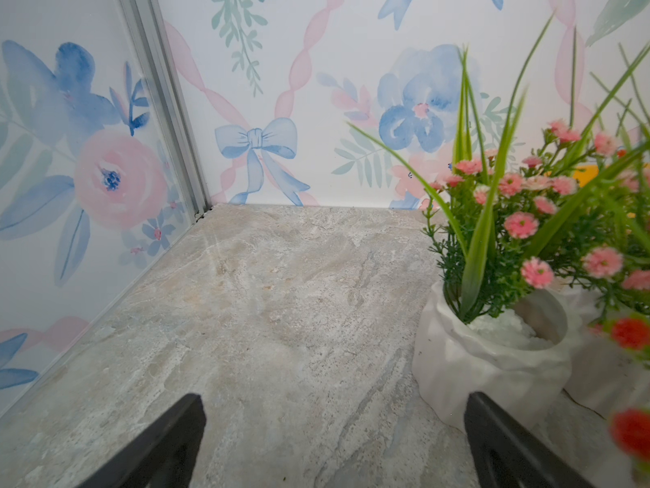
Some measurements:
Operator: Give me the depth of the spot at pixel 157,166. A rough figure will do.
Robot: approx. 44 cm
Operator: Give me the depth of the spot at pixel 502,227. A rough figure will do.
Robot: approx. 12 cm
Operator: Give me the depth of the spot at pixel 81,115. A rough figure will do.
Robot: approx. 33 cm
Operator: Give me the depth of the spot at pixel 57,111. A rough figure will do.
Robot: approx. 30 cm
